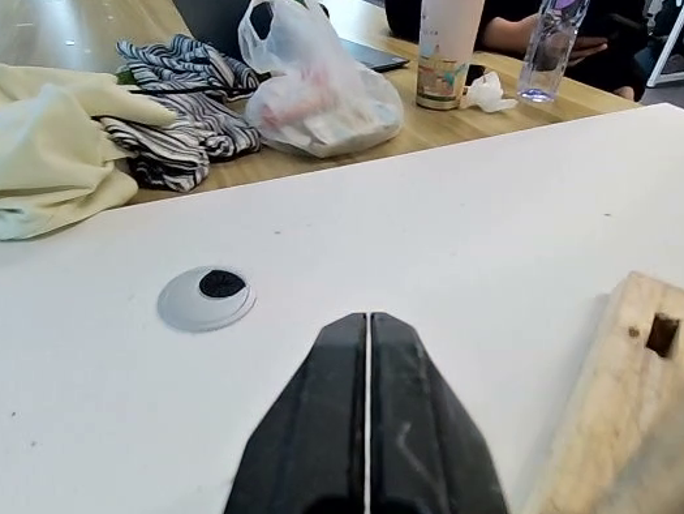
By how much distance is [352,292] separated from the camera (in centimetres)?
26.0

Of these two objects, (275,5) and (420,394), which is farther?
(275,5)

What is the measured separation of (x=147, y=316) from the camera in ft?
0.788

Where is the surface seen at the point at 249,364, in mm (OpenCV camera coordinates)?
(-51, 60, 216)

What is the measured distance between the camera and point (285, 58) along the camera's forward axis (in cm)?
42.4

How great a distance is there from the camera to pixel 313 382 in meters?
0.069

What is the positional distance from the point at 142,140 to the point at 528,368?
0.339m

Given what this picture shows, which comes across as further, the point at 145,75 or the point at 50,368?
the point at 145,75

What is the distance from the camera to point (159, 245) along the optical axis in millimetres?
290

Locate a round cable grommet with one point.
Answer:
(206, 298)

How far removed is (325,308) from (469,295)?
9.8 centimetres

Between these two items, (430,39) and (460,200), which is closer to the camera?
(460,200)

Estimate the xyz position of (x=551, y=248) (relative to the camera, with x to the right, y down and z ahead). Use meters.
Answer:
(0.163, -0.006, 0.301)

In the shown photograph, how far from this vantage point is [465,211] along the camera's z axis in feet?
1.102

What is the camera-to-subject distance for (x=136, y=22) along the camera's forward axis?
782 mm

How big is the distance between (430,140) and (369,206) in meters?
0.198

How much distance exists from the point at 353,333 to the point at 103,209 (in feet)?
1.017

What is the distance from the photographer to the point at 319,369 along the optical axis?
72 millimetres
